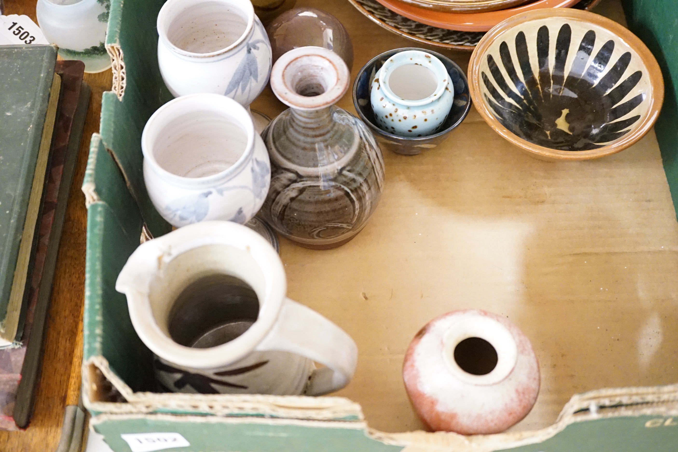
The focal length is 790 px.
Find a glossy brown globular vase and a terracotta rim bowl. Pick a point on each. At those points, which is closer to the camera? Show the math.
Glossy brown globular vase: pixel (319, 154), depth ≈ 59.8 cm
Terracotta rim bowl: pixel (566, 85), depth ≈ 75.9 cm
Depths: 59.8 < 75.9
Closer to the camera: glossy brown globular vase
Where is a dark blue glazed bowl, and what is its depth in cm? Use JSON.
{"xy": [413, 141], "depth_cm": 69.3}
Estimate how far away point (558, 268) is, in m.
0.69
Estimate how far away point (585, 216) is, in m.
0.71
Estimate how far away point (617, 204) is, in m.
0.72
